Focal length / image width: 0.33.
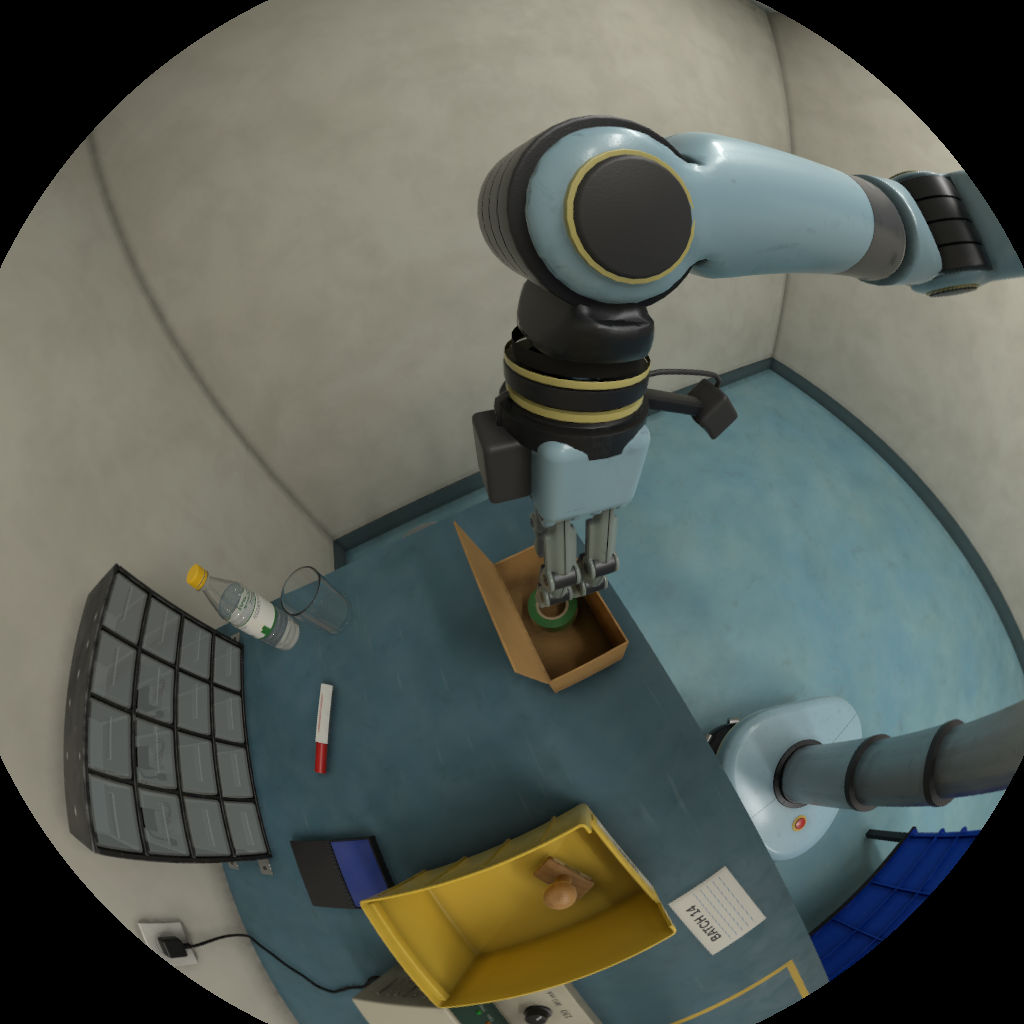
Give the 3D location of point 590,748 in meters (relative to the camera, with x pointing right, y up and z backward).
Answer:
(0.088, -0.266, -0.314)

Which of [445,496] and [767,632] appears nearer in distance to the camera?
[767,632]

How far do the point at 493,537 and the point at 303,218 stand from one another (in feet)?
3.52

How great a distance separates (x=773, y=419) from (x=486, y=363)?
5.526ft

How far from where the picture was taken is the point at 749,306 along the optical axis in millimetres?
1420

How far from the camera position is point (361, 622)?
18.56 inches

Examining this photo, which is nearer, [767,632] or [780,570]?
[767,632]

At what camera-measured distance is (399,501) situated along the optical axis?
152.8cm

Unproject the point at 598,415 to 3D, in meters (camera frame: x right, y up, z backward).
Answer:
(0.033, 0.036, -0.123)

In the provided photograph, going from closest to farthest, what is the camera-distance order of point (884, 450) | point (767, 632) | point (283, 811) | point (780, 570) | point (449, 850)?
point (449, 850), point (283, 811), point (767, 632), point (780, 570), point (884, 450)

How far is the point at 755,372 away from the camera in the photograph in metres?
1.84

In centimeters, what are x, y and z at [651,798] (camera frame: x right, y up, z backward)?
(15.3, -31.4, -25.9)

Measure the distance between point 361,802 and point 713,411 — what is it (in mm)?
548

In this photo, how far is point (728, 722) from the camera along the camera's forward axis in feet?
2.39

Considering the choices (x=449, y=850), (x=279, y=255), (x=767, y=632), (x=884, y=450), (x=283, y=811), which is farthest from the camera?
(x=884, y=450)

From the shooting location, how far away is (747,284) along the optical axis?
130.1cm

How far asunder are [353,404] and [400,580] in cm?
89.1

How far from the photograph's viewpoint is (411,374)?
3.727 feet

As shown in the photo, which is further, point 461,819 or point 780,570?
point 780,570

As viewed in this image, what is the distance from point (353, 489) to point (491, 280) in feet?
3.31

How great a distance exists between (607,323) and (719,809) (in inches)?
18.06

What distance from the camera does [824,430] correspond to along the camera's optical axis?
1431 millimetres

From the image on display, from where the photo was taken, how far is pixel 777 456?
1.40 meters
